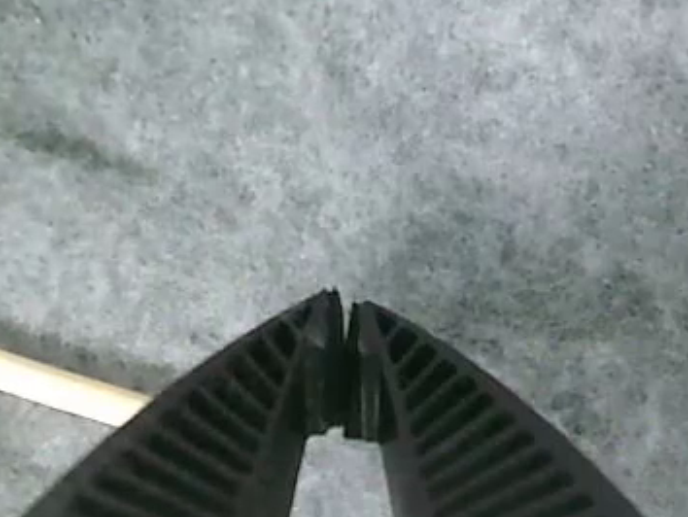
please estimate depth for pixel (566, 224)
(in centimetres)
14.0 centimetres
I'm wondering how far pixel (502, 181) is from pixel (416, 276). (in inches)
0.8 inches
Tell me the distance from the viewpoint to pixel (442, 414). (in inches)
4.2 inches
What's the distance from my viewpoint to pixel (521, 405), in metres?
0.102 metres
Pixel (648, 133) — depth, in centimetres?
13.8 centimetres
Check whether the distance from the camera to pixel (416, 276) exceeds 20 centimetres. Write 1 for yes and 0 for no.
0
